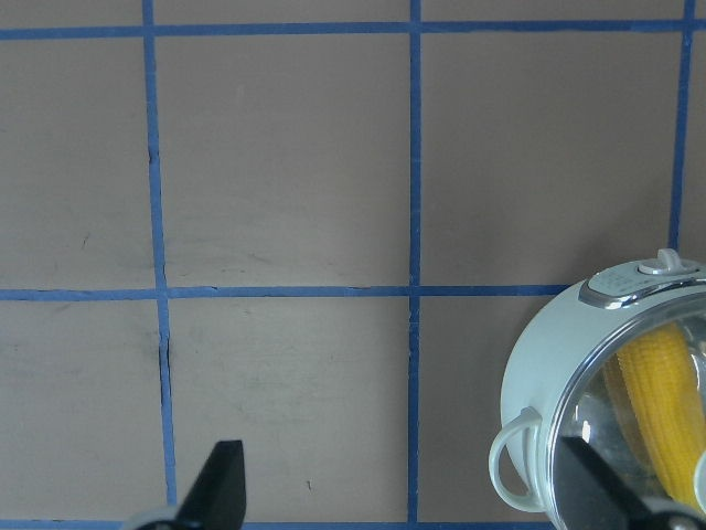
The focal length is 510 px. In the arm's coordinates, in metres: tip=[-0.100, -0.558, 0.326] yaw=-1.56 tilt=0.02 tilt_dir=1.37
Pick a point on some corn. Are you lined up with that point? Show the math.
Corn: at (655, 363)
Spot straight below the gripper: (376, 292)
Error right in the image ≈ 0.212 m
Error up in the image ≈ -0.043 m
Image right, in the arm's axes = (cos(yaw), sin(yaw)) = (cos(-1.56), sin(-1.56)) = (0.011, -1.000)
Image up, in the arm's axes = (-sin(yaw), cos(yaw)) = (1.000, 0.011)
Move = error right · image right + error up · image up = 0.212 · (0.011, -1.000) + (-0.043) · (1.000, 0.011) = (-0.041, -0.212) m
Goal = tip + move = (-0.100, -0.558) + (-0.041, -0.212) = (-0.141, -0.770) m
Length of the move = √((-0.041)² + (-0.212)²) = 0.216 m
Lined up (within 0.02 m)? 0.216 ≥ 0.02, so no
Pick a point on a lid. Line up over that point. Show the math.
Lid: at (633, 400)
Spot straight below the gripper: (376, 292)
Error right in the image ≈ 0.208 m
Error up in the image ≈ -0.080 m
Image right, in the arm's axes = (cos(yaw), sin(yaw)) = (cos(-1.56), sin(-1.56)) = (0.011, -1.000)
Image up, in the arm's axes = (-sin(yaw), cos(yaw)) = (1.000, 0.011)
Move = error right · image right + error up · image up = 0.208 · (0.011, -1.000) + (-0.080) · (1.000, 0.011) = (-0.078, -0.209) m
Goal = tip + move = (-0.100, -0.558) + (-0.078, -0.209) = (-0.178, -0.767) m
Length of the move = √((-0.078)² + (-0.209)²) = 0.223 m
Lined up to begin with (within 0.02 m)? 0.223 ≥ 0.02, so no
